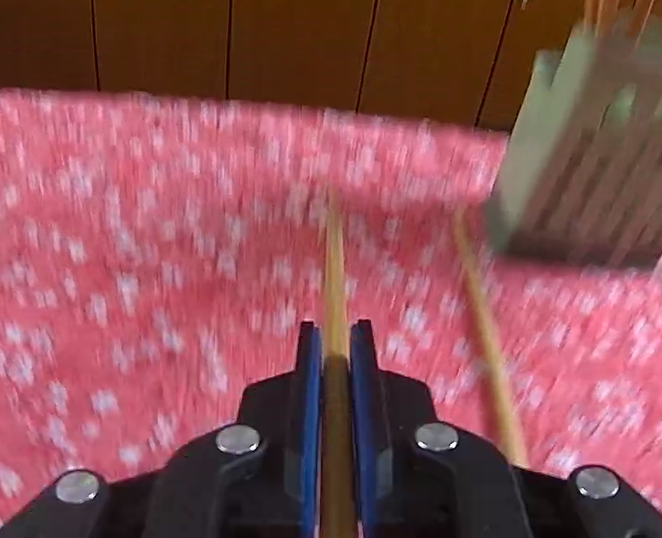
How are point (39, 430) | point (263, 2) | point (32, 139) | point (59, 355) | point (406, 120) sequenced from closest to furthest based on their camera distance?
point (39, 430) → point (59, 355) → point (32, 139) → point (263, 2) → point (406, 120)

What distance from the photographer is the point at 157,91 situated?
1.373 metres

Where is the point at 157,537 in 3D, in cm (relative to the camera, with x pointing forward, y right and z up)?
(6.0, -2.3, -3.6)

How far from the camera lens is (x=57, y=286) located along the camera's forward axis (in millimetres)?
237

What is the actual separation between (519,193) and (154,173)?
219 mm

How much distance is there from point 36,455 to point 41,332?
6.4cm

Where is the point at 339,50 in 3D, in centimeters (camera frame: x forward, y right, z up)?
(132.7, 2.1, 59.1)

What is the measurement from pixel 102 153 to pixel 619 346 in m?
0.339

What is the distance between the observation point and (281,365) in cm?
23.0

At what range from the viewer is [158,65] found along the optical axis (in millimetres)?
1308

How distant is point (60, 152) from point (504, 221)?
0.945 feet

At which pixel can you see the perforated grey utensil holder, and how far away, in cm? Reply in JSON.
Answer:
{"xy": [617, 158], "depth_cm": 24.2}

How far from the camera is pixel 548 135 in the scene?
242 millimetres

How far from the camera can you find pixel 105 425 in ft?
0.638

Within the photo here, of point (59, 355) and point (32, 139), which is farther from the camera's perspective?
point (32, 139)

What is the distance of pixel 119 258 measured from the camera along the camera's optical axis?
257 millimetres

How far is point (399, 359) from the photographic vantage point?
0.241m

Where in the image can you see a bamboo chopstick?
(333, 285)

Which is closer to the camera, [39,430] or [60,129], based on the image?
[39,430]
